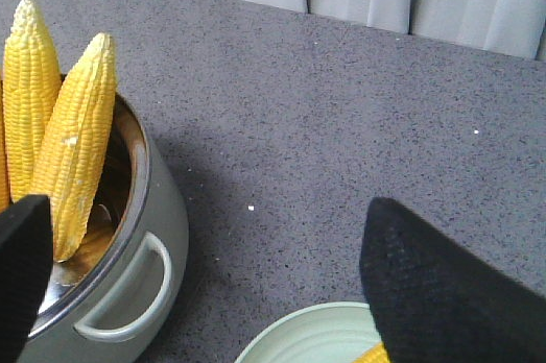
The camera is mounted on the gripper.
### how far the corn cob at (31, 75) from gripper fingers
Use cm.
30.8 cm

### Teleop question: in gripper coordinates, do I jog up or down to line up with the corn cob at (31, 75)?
Down

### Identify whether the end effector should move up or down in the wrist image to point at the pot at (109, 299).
Down

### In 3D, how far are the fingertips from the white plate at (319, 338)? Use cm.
30.6 cm

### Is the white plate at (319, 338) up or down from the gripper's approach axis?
Down

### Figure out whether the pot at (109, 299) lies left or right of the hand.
Left

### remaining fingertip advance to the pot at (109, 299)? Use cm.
15.2 cm

